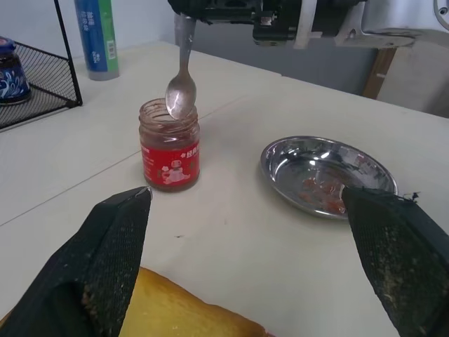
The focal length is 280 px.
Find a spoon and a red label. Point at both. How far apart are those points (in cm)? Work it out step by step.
Spoon: pixel (181, 89), depth ≈ 25.2 cm
Red label: pixel (167, 168), depth ≈ 25.7 cm
Difference across the image ≈ 7.3 cm
Depth difference = 25.7 - 25.2 = 0.5 cm
Distance = sqrt(difference across the image^2 + depth difference^2) = sqrt(7.3^2 + 0.5^2) = 7.3 cm
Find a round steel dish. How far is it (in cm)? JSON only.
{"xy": [309, 170], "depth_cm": 32.1}
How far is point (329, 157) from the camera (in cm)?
32.9
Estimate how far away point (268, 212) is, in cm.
26.6
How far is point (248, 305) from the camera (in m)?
0.190
